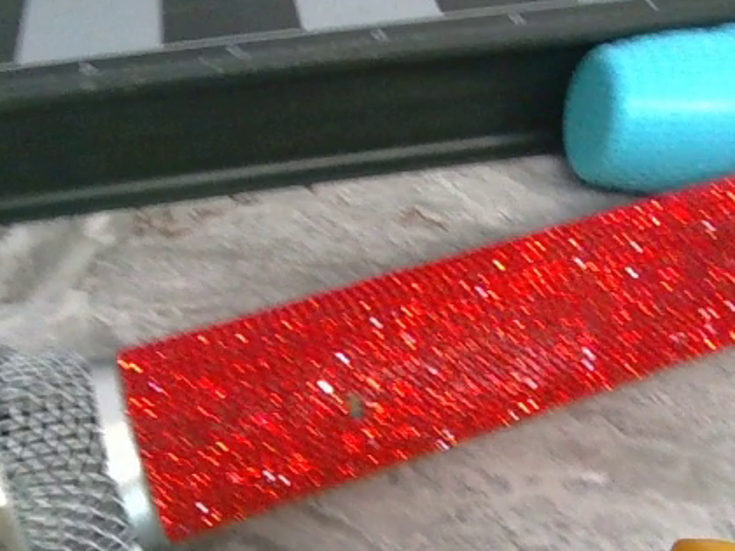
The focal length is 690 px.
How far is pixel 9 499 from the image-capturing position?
10.2 centimetres

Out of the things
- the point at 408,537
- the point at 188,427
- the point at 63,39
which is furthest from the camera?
the point at 63,39

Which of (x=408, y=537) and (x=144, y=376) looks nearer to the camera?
(x=144, y=376)

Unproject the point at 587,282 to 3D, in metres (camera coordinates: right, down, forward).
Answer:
(0.044, 0.002, 0.143)

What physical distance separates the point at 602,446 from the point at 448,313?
2.24 inches

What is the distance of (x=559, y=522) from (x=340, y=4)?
0.15 meters

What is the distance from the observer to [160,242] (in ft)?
0.65

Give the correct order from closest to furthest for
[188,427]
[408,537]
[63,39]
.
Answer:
[188,427] < [408,537] < [63,39]

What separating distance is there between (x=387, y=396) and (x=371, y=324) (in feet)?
0.05

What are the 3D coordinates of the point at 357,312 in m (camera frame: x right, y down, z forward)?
(-0.002, 0.007, 0.133)

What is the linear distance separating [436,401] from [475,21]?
0.12 meters

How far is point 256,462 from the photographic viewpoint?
0.12 metres

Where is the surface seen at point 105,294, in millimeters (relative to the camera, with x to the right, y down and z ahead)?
(-73, 5, 185)

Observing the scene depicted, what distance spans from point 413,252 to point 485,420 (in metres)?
0.07

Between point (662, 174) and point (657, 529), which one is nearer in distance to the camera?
point (657, 529)

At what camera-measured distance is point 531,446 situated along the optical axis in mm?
161

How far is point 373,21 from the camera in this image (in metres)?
0.20

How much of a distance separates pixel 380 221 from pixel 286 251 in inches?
1.17

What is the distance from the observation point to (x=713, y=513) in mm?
153

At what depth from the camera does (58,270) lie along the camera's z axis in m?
0.19

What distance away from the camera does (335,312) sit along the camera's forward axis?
0.437 ft

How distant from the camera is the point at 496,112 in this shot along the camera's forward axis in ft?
0.70

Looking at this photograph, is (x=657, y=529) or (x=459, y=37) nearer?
(x=657, y=529)
